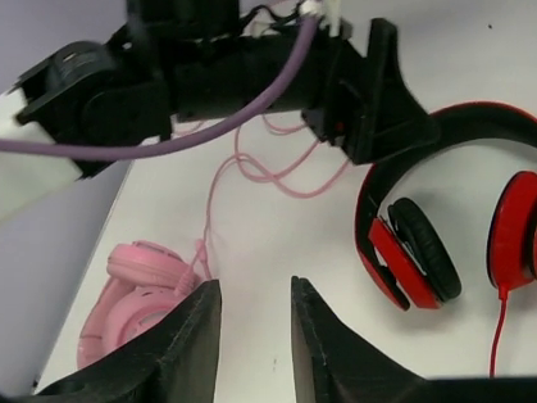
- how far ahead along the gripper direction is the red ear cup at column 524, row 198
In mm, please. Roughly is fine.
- 142 mm.
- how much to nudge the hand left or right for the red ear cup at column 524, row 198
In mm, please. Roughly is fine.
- Right by 170 mm.
